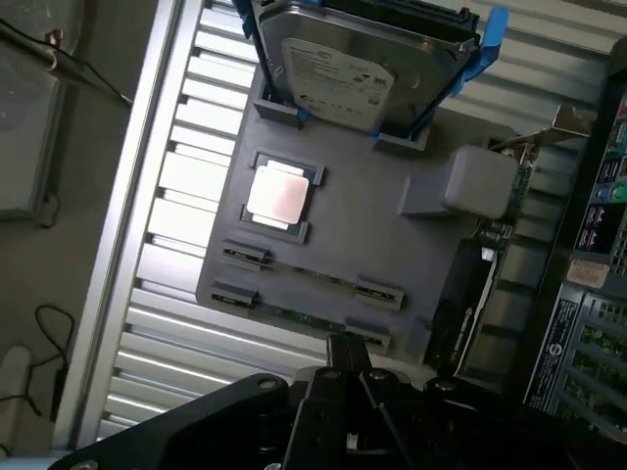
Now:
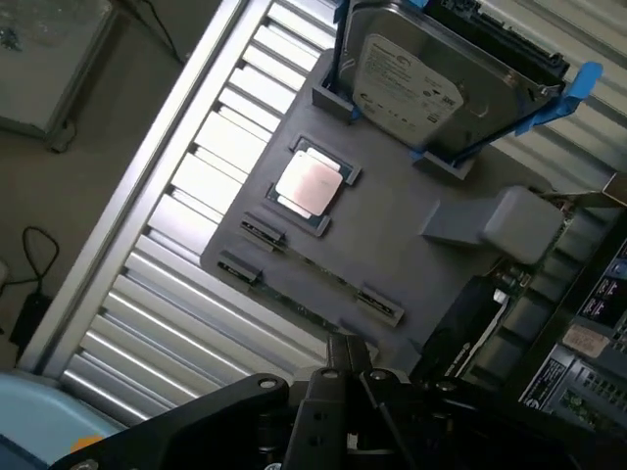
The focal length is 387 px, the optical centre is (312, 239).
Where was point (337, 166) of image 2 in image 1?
[300, 171]
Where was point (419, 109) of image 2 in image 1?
[358, 95]
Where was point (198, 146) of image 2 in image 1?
[164, 189]
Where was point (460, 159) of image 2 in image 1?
[415, 131]
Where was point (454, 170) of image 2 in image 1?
[412, 144]
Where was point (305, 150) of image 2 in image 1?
[265, 164]
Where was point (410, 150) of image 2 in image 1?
[367, 135]
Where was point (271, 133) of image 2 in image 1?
[230, 156]
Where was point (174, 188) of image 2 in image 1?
[153, 235]
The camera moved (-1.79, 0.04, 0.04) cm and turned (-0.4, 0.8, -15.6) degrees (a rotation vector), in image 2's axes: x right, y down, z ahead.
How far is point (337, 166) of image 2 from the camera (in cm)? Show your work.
Match in image 1: (300, 171)
Lens distortion: small
With the camera's turn undone = (300, 171) rotated by (0.4, -0.8, 15.6) degrees = (314, 167)
Disparity in x = 314 − 337 = -23 px
Pixels from centre = 314 − 312 = 2 px
Depth = (focal length × move right − pixels from centre × move ahead) / disparity = (387 × (-1.79) − 2 × 0.04) / (-23) = (-692.73 − 0.08) / (-23) = -692.81 / (-23) = 30.1 cm
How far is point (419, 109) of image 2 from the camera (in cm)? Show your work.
Match in image 1: (358, 95)
Lens distortion: small
With the camera's turn undone = (358, 95) rotated by (0.4, -0.8, 15.6) degrees = (390, 109)
Disparity in x = 390 − 419 = -29 px
Pixels from centre = 390 − 312 = 78 px
Depth = (focal length × move right − pixels from centre × move ahead) / disparity = (387 × (-1.79) − 78 × 0.04) / (-29) = (-692.73 − 3.12) / (-29) = -695.85 / (-29) = 24.0 cm
